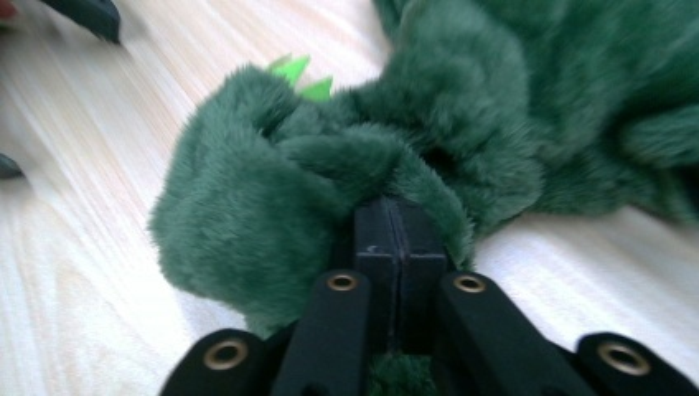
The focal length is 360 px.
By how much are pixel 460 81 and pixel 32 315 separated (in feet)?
0.55

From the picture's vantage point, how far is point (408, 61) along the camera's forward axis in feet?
0.34

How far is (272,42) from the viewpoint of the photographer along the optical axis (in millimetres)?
175

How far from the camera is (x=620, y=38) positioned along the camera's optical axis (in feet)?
0.31

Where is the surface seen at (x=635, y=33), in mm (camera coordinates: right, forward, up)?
(74, 92, 42)

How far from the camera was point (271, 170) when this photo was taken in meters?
0.08

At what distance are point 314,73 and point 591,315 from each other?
14.1 centimetres

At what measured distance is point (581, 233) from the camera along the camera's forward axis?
12.2cm

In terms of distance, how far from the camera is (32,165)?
0.16 m

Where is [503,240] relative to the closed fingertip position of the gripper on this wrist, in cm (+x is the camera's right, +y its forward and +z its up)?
(4.5, 1.1, -0.8)

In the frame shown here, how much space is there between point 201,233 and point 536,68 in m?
0.10

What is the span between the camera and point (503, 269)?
0.12 metres

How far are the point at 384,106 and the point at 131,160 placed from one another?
0.12 m

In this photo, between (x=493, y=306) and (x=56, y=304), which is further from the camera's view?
(x=56, y=304)

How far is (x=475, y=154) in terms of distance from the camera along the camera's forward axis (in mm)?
102

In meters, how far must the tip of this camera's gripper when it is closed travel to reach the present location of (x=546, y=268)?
0.06

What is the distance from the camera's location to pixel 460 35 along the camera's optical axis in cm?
10.3

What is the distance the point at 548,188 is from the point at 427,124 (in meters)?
0.05

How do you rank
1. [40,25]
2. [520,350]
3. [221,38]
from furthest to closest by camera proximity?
1. [40,25]
2. [221,38]
3. [520,350]

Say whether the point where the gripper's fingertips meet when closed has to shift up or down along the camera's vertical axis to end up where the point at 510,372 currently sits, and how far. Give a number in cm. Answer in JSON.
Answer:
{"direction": "down", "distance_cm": 1.7}

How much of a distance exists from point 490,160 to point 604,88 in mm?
35

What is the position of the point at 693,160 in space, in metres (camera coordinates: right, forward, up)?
(0.091, 0.094, 0.010)

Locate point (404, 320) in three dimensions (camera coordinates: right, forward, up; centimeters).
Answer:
(1.2, 7.6, -2.6)

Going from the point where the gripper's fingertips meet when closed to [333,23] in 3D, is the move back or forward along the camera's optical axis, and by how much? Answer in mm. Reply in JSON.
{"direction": "forward", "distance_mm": 64}

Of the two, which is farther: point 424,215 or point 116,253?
point 116,253

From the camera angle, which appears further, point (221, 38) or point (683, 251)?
point (221, 38)

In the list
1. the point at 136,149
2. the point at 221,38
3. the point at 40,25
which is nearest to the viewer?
the point at 136,149
